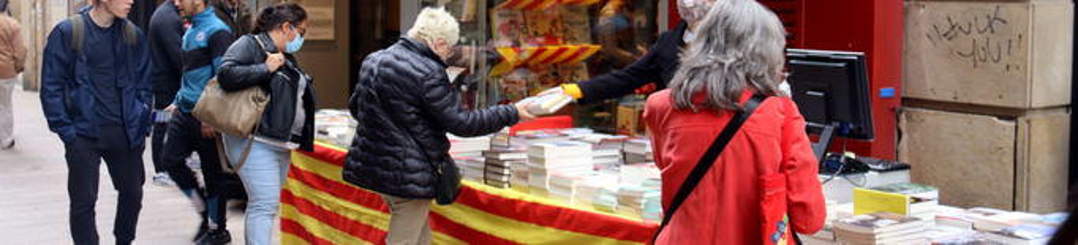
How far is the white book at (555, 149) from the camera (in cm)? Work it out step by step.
Endpoints: (527, 150), (592, 148)
Physical size: about 26.0 cm
Apparent size = sqrt((592 - 527)^2 + (150 - 148)^2) = 65 px
Focal length: about 850 px
Distance = focal length * physical size / apparent size = 850 * 26.0 / 65 = 340.0 cm
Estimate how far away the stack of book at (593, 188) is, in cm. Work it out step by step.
Endpoints: (574, 189), (617, 189)
Physical size: about 16.3 cm
Apparent size = 617 - 574 = 43 px
Distance = focal length * physical size / apparent size = 850 * 16.3 / 43 = 322.2 cm
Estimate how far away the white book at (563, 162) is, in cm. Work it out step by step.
Endpoints: (527, 161), (592, 161)
Physical size: about 25.9 cm
Apparent size = 592 - 527 = 65 px
Distance = focal length * physical size / apparent size = 850 * 25.9 / 65 = 338.7 cm
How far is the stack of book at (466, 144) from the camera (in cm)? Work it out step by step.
Endpoints: (450, 144), (490, 145)
Physical size: about 18.5 cm
Apparent size = sqrt((490 - 450)^2 + (145 - 144)^2) = 40 px
Distance = focal length * physical size / apparent size = 850 * 18.5 / 40 = 393.1 cm
